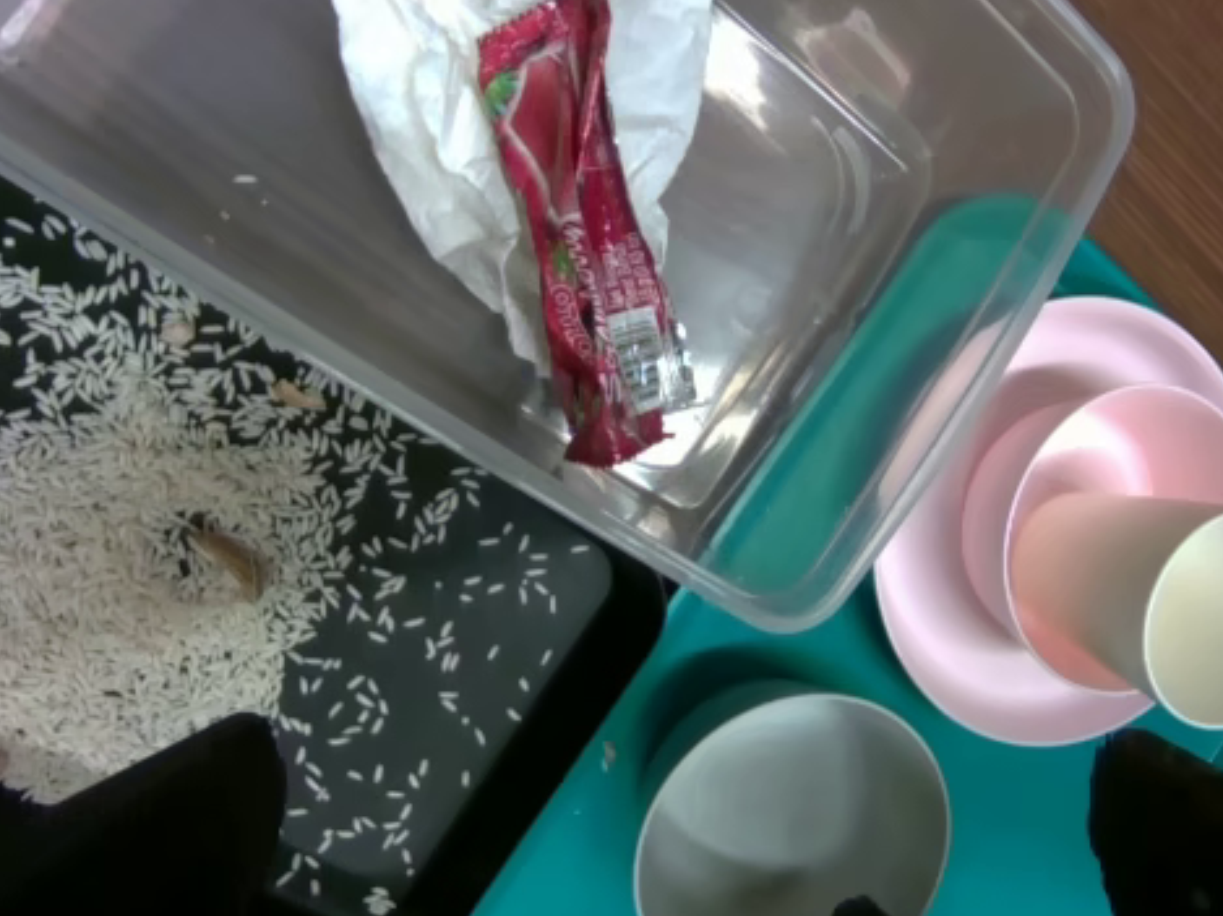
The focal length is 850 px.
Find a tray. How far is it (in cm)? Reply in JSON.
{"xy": [1020, 880], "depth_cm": 38.8}
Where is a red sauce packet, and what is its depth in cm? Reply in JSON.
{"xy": [621, 377], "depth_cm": 26.7}
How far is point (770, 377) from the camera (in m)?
0.320
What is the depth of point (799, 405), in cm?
31.8
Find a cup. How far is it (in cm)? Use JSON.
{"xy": [1177, 585], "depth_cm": 27.3}
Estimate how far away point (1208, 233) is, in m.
0.374
